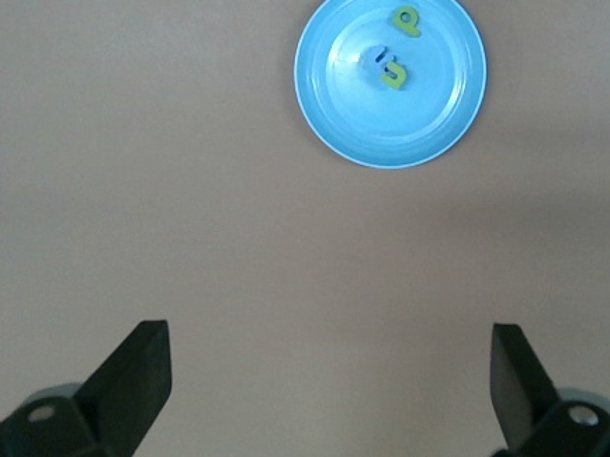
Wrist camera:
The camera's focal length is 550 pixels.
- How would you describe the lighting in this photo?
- The lighting is soft and somewhat dim, with faint shadows on the surface.
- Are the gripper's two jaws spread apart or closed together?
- The two jaws are spread wide apart.
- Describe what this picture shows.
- A blue plate holding a few small letter-shaped pieces sits on a plain beige-grey surface, with two dark gripper jaws at the bottom corners.
- How far is the blue plate at [347, 86] from me, looking through this camera? A rough figure will do. Answer in a sentence.
- I'd estimate 591 millimeters.
